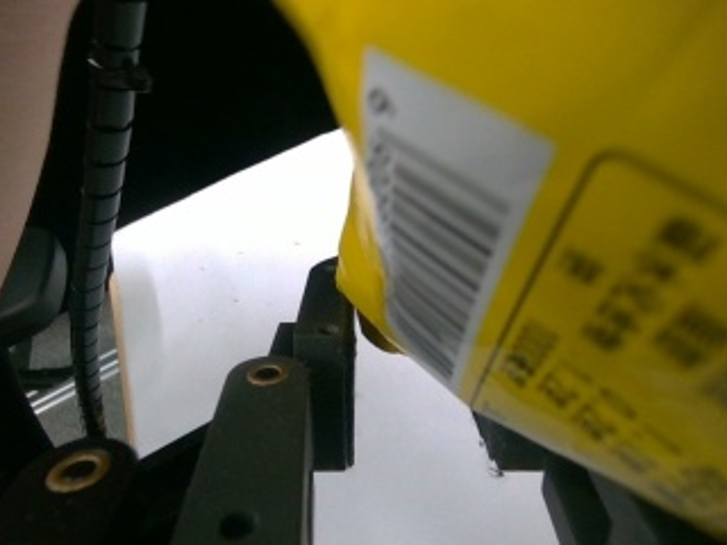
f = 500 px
Query: Find which of point [26, 271] and point [362, 471] lies farther from the camera. Answer in a sentence.
Result: Of the pair point [26, 271] and point [362, 471], the one farther out is point [26, 271].
Query: If I'm looking through this camera, how far away is point [19, 264]? Answer in a sentence.
Result: The picture puts point [19, 264] at a depth of 261mm.
Query: Which is the closer of the two, point [326, 207] or point [189, 425]? Answer in a sentence.
Result: Of point [326, 207] and point [189, 425], the camera is closer to point [189, 425].
Query: Point [471, 487] or point [221, 250]: which one is farther away from the camera? Answer in a sentence.
Result: When point [471, 487] and point [221, 250] are compared by camera distance, the farther is point [221, 250].
